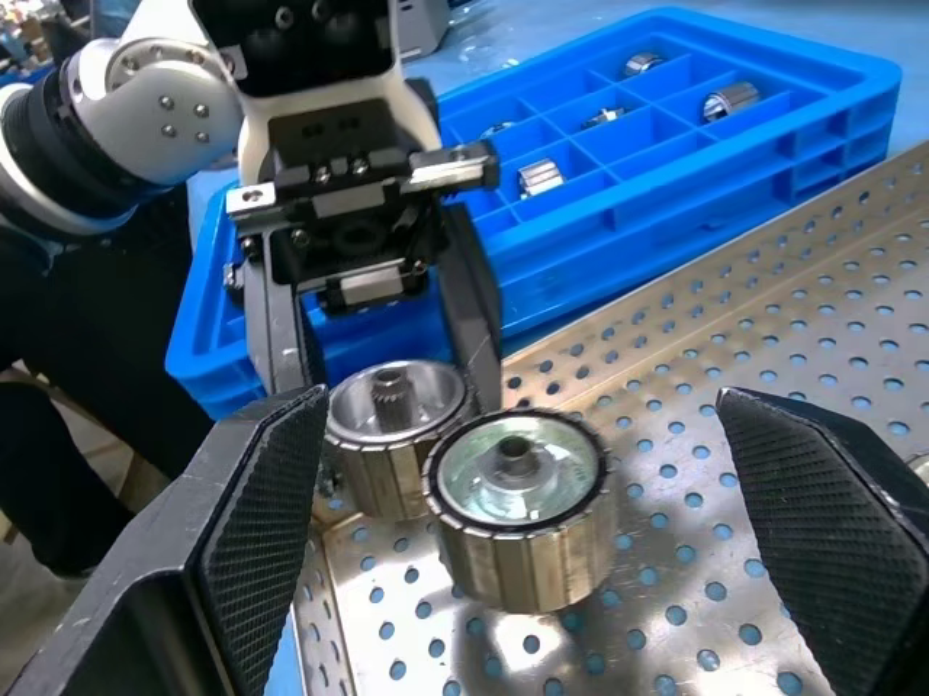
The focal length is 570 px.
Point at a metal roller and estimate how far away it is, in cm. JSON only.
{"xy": [517, 492], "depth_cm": 12.3}
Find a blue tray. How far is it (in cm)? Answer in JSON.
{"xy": [665, 184], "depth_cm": 24.8}
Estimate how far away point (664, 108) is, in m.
0.344
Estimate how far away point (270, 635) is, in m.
0.071
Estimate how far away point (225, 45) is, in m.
0.135
